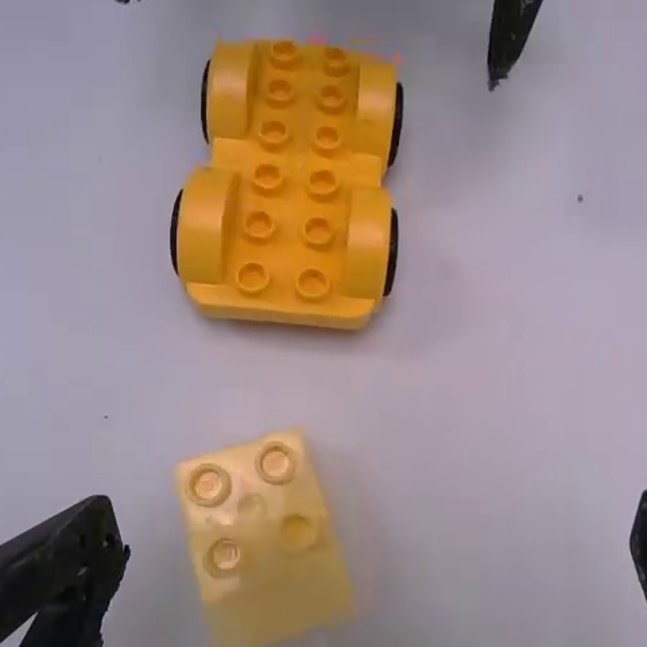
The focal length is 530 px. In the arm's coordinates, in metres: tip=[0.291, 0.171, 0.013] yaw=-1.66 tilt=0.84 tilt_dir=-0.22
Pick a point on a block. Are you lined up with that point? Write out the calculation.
Block: at (263, 545)
Going straight down, the gripper lands at: (351, 529)
Gap right in the picture ≈ -0.022 m
Gap up in the picture ≈ -0.004 m
Picture right, in the arm's axes = (cos(yaw), sin(yaw)) = (cos(-1.66), sin(-1.66)) = (-0.089, -0.996)
Picture up, in the arm's axes = (-sin(yaw), cos(yaw)) = (0.996, -0.089)
Move = gap right × picture right + gap up × picture up = -0.022 × (-0.089, -0.996) + (-0.004) × (0.996, -0.089) = (-0.002, 0.022) m
Goal = tip + move = (0.291, 0.171) + (-0.002, 0.022) = (0.289, 0.193) m
Distance to move = √((-0.002)² + 0.022²) = 0.022 m
Lined up (within 0.02 m)? 0.022 ≥ 0.02, so no
